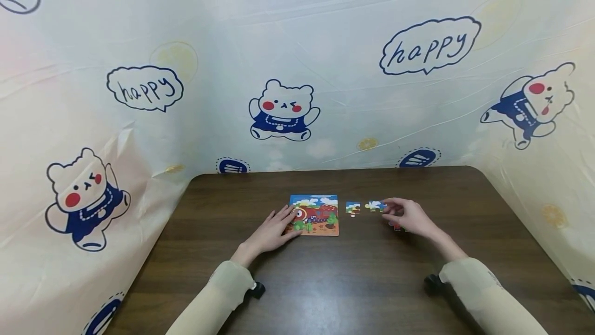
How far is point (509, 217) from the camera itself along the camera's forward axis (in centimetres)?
59.4

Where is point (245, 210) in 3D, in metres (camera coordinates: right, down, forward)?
(-0.186, 0.149, 0.676)

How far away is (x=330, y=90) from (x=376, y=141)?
0.235 m

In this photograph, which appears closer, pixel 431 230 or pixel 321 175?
pixel 431 230

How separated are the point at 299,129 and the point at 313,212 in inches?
10.87

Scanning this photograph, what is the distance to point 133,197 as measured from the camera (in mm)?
590

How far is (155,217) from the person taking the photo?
2.109ft

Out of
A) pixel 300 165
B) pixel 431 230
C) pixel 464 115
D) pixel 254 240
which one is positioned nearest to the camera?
pixel 431 230

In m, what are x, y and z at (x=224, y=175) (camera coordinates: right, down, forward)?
(-0.310, 0.037, 0.829)

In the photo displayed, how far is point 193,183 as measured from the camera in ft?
2.674

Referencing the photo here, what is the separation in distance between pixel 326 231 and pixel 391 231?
0.179 metres

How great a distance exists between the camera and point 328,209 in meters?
0.660

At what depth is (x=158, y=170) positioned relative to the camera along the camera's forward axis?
0.681 meters

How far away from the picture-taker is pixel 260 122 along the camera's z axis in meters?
0.612

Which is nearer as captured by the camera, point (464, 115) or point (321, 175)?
point (464, 115)

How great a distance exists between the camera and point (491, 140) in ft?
2.119

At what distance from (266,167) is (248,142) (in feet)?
0.477

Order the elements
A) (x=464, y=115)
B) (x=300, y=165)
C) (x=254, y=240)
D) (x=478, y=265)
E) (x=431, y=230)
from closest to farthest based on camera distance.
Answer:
(x=478, y=265) → (x=431, y=230) → (x=254, y=240) → (x=464, y=115) → (x=300, y=165)

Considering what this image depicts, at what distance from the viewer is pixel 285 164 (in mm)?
778

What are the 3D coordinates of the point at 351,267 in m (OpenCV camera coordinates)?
(0.112, 0.273, 0.537)

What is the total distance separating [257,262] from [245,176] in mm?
361

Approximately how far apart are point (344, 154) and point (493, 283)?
47.6 cm

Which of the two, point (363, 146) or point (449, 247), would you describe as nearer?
point (449, 247)
